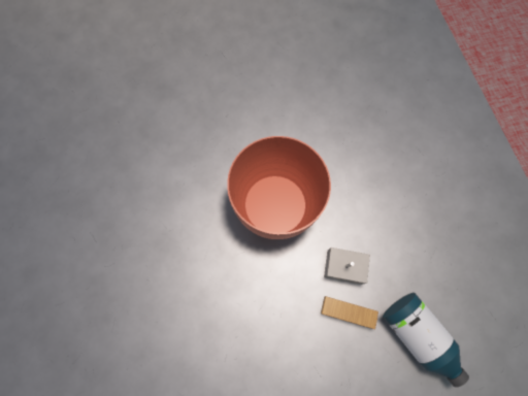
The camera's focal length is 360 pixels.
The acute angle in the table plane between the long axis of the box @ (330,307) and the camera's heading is 78°.
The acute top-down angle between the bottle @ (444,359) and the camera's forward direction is 40°.
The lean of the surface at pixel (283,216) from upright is 90°.
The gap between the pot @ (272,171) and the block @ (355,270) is 5.5 cm.
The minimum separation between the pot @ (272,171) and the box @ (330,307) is 11.7 cm.
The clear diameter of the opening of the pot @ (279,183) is 15.7 cm.
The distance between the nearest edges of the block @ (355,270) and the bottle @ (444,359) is 5.8 cm.
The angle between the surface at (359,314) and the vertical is 90°.
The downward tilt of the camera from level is 73°.
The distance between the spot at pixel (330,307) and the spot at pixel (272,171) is 26.6 cm.
